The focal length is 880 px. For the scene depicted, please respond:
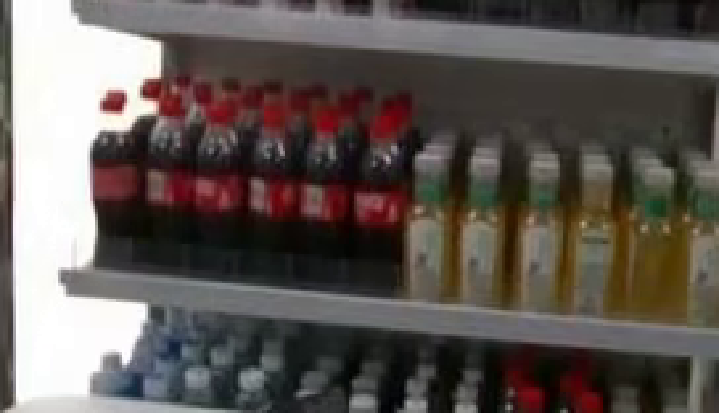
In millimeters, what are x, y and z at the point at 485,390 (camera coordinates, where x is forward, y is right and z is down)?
(1253, 184, 265)

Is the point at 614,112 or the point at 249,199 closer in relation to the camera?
the point at 249,199

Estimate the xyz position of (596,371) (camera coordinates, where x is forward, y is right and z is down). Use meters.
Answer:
(1.266, 0.353, 0.245)

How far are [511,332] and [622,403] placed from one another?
235 mm

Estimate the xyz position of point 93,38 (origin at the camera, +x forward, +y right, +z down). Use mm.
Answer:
(1771, -507, -326)

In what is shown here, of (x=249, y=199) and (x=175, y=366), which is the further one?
(x=175, y=366)

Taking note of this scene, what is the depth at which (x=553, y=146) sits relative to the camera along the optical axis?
1210 mm

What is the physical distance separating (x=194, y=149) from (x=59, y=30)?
0.812 m

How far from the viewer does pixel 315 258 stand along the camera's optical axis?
1188 mm

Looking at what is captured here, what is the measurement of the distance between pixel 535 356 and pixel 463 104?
0.430 metres

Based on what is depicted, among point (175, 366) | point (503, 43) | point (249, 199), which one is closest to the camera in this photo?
point (503, 43)

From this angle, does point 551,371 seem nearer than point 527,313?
No

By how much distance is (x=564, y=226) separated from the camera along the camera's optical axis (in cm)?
113.4

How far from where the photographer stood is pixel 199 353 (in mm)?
1353

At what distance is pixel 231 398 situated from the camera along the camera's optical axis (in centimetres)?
123.7

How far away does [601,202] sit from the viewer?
1099 mm

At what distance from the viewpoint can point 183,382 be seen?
1311mm

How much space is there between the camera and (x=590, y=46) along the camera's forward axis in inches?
41.45

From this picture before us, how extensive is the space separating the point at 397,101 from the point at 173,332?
1.687ft

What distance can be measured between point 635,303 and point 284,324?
55.9 centimetres

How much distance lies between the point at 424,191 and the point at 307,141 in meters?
0.172

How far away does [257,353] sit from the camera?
4.353 feet

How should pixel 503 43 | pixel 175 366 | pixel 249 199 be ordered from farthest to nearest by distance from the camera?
pixel 175 366 → pixel 249 199 → pixel 503 43
